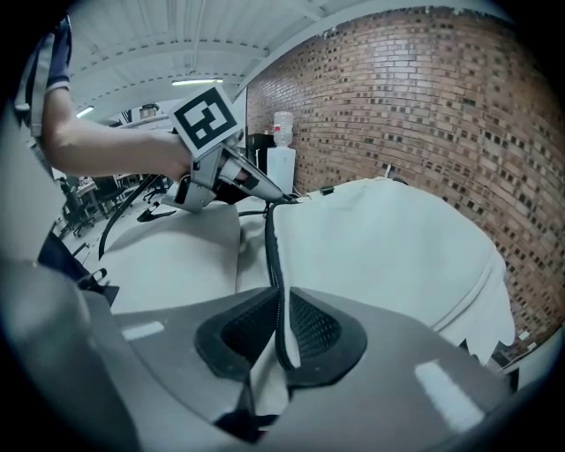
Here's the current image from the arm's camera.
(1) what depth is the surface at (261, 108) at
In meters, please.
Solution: I'd estimate 2.13 m.
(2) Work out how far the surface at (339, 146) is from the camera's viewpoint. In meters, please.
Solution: Maybe 1.20 m.
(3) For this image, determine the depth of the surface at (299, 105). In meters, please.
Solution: 1.42 m or so.
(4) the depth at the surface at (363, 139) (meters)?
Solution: 0.98 m, roughly.
